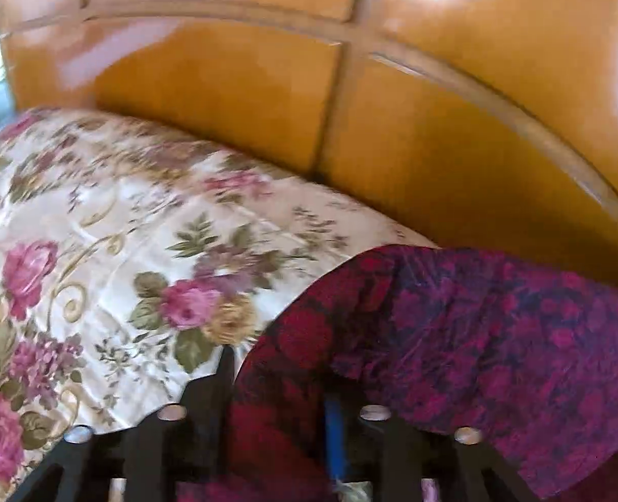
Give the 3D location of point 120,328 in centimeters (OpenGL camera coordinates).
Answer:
(-11.9, -4.8, -17.1)

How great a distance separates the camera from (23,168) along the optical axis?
22.9cm

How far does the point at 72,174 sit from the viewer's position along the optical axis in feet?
0.78

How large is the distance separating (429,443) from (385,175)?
0.886 feet

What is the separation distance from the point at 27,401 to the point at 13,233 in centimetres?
15.4

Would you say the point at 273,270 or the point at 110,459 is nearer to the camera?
the point at 110,459

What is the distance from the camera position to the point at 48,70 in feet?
1.10

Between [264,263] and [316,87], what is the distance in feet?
0.57

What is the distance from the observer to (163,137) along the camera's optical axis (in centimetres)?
30.1

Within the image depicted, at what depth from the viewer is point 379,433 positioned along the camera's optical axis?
0.07 meters

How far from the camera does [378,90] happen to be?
0.25 m

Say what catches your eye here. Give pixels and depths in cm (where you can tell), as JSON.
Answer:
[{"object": "wooden headboard", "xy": [275, 80], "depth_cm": 27.5}, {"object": "floral bedspread", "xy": [72, 268], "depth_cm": 18.5}, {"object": "dark red knitted sweater", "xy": [479, 344]}]

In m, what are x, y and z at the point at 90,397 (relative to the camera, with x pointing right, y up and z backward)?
(-0.130, -0.087, -0.140)

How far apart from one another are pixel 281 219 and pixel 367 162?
0.375ft

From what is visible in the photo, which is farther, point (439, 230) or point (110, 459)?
point (439, 230)

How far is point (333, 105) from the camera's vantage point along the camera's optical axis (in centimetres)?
27.4

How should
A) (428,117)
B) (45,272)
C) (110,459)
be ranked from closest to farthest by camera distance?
(110,459), (45,272), (428,117)

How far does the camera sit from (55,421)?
4.86 inches
